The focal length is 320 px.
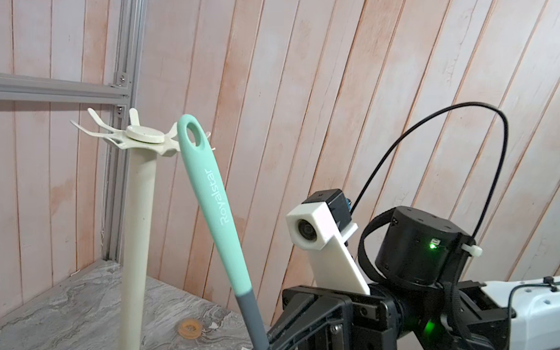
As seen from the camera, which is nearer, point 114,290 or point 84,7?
point 84,7

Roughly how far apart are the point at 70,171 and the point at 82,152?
0.147ft

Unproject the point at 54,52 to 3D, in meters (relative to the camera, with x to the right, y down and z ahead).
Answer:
(-0.384, -0.191, 0.556)

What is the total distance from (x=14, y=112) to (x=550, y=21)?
0.879 metres

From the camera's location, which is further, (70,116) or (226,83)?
(226,83)

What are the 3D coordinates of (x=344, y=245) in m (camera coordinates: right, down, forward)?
(0.051, 0.055, 0.262)

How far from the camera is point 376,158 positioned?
2.213 feet

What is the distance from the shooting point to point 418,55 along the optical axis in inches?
25.18

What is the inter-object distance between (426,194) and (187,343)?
53.9 centimetres

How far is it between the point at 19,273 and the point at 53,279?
0.283ft

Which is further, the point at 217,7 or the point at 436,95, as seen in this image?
the point at 217,7

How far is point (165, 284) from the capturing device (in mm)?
721

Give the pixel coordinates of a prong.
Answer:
(169, 150)

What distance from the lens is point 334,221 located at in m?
0.264

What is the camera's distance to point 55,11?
1.785 ft

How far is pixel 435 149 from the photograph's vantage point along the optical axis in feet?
2.137

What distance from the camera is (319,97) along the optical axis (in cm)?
67.9

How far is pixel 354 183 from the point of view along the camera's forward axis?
688mm
